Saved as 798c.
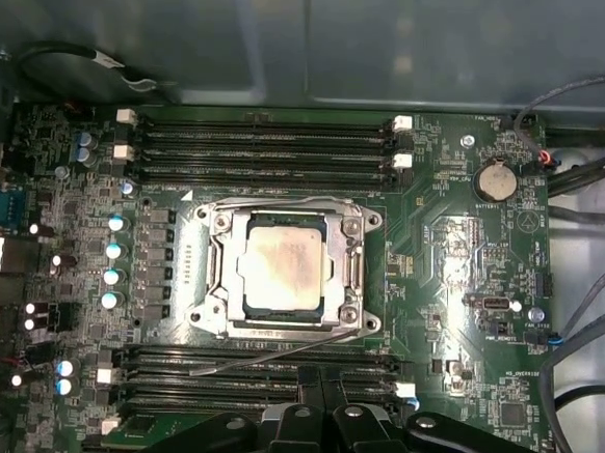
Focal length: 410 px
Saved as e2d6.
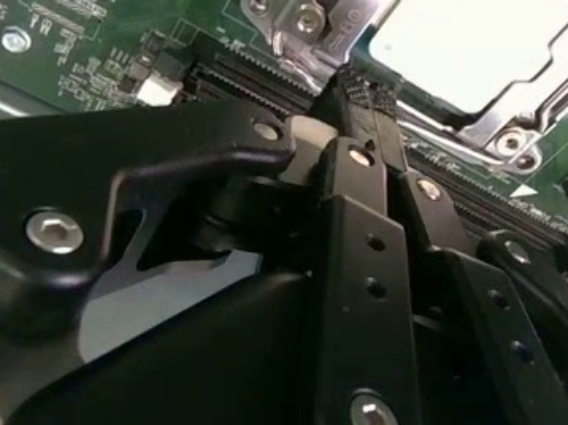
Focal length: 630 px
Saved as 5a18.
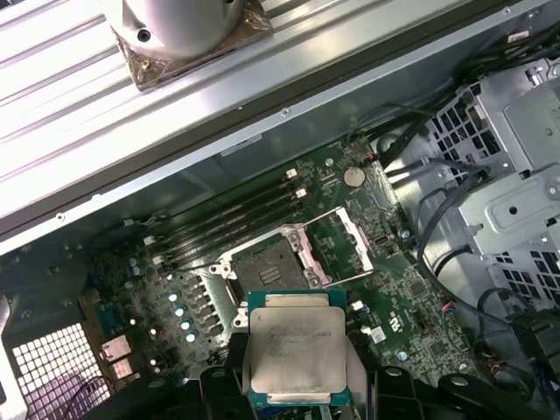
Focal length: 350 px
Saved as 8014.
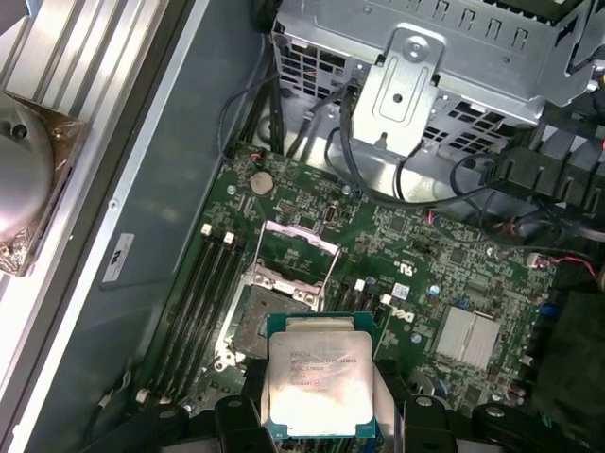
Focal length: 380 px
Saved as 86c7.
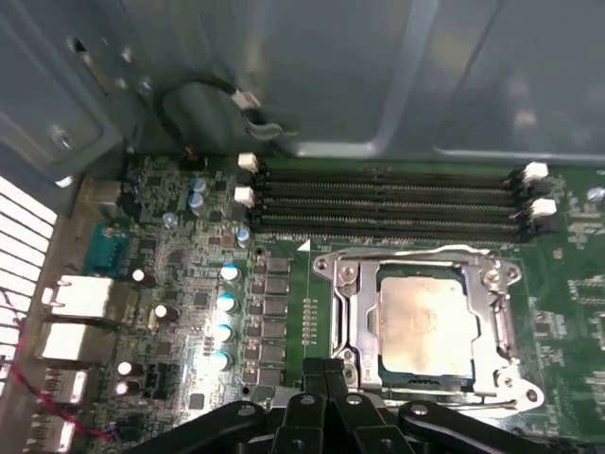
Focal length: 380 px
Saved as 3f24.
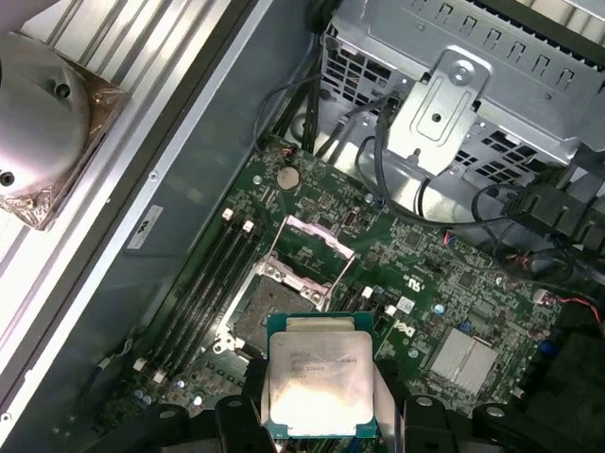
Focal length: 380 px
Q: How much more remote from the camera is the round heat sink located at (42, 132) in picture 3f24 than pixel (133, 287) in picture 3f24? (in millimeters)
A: That's about 56 mm.
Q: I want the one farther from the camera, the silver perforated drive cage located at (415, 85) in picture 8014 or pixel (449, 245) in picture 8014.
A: Pixel (449, 245) in picture 8014 sits farther back.
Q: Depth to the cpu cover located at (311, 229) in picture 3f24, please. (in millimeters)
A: I'd say 324 mm.
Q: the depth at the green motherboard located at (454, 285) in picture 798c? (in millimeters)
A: It's 222 mm away.
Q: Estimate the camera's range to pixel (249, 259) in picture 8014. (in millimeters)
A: It's 326 mm away.
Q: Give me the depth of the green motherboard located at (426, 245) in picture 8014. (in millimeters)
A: Somewhere near 323 mm.
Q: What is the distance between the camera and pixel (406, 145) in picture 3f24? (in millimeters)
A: It's 255 mm away.
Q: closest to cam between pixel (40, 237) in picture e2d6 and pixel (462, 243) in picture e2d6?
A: Should be pixel (40, 237) in picture e2d6.
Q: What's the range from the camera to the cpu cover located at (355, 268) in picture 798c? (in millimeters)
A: I'd estimate 217 mm.
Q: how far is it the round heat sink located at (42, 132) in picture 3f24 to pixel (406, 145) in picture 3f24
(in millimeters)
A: roughly 297 mm
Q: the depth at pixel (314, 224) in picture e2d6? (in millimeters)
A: 99 mm.
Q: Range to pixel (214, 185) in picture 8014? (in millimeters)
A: It's 331 mm away.
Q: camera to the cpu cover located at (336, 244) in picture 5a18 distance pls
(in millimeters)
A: The camera is 334 mm from the cpu cover located at (336, 244) in picture 5a18.
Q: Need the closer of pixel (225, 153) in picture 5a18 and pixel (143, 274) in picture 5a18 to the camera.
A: Pixel (225, 153) in picture 5a18 is nearer the lens.
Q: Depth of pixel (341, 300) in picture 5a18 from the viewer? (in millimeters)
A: Depth: 167 mm.
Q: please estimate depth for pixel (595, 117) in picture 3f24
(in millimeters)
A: About 235 mm from the camera.
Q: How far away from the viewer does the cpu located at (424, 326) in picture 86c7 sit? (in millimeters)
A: I'd estimate 168 mm.
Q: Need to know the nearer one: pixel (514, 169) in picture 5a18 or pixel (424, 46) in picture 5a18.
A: Pixel (424, 46) in picture 5a18, it seems.
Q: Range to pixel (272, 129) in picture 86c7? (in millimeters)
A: About 194 mm from the camera.
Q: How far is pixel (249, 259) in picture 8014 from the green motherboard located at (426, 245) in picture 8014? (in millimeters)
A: Around 154 mm.
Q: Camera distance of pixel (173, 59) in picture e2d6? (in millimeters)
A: It's about 155 mm away.
